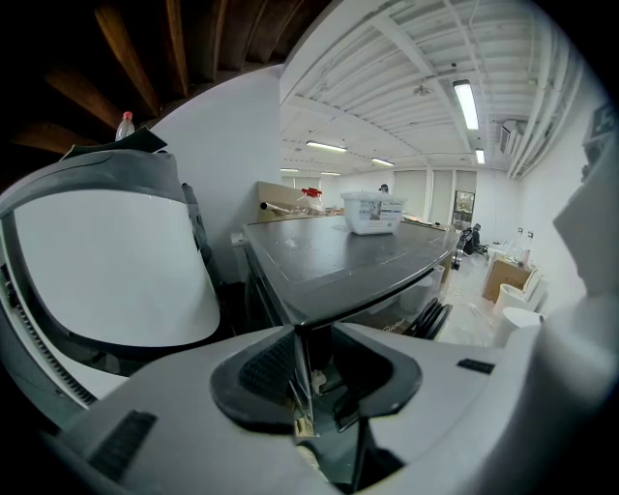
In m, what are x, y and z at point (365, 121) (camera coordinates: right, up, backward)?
(1.015, 2.578, -2.224)

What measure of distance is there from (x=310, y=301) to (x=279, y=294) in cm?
3.2

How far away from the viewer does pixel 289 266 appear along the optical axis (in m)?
0.19

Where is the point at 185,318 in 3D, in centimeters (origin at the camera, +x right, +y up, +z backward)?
(-22.8, -11.9, -19.7)

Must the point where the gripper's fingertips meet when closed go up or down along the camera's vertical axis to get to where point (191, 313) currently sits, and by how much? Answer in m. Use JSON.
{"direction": "down", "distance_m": 0.062}

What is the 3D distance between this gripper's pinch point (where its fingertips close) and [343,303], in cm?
2.4

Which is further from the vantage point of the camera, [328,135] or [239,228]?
[328,135]

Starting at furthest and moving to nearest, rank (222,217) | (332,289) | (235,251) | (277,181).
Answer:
1. (277,181)
2. (222,217)
3. (235,251)
4. (332,289)

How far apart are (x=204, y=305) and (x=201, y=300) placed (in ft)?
0.04

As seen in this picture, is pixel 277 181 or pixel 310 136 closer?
pixel 277 181

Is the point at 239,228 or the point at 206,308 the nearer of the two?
the point at 206,308

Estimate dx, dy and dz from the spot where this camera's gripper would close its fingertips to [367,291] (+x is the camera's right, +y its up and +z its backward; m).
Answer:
(0.044, 0.015, -0.026)

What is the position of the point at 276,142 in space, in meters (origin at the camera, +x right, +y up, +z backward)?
(-0.379, 1.110, -1.257)

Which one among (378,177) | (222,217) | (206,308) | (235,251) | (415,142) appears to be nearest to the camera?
(206,308)

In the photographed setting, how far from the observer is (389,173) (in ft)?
14.31

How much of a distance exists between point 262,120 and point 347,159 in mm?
3706

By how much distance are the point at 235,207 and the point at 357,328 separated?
4.790ft

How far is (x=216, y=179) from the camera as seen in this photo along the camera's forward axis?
1069mm

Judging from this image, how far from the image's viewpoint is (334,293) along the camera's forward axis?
13.5 centimetres

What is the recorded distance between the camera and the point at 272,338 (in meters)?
0.08

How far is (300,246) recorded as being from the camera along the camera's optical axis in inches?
10.60

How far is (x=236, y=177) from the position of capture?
45.89 inches

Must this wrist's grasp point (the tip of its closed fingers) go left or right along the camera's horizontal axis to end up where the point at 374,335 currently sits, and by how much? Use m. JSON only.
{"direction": "right", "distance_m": 0.027}

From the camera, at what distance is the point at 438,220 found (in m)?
3.83

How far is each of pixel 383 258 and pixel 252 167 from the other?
146.9 cm

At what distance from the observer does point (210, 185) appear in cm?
105.6

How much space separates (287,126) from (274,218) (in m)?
3.07
